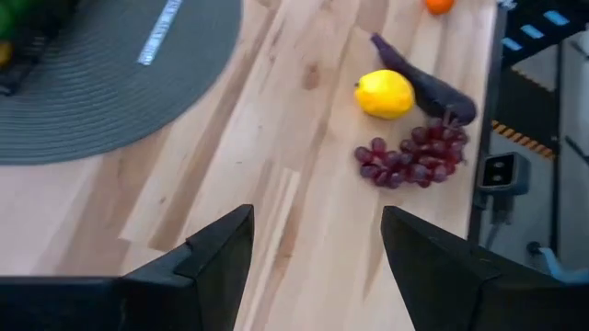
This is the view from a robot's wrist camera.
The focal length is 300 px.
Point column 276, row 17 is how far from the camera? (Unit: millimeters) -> 334 mm
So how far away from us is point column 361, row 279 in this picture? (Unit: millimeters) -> 307 mm
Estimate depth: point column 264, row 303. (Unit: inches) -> 10.6 in
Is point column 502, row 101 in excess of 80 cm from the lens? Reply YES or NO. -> YES
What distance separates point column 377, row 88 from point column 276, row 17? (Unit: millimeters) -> 139 mm
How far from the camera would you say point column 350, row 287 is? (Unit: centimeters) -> 30.1 cm
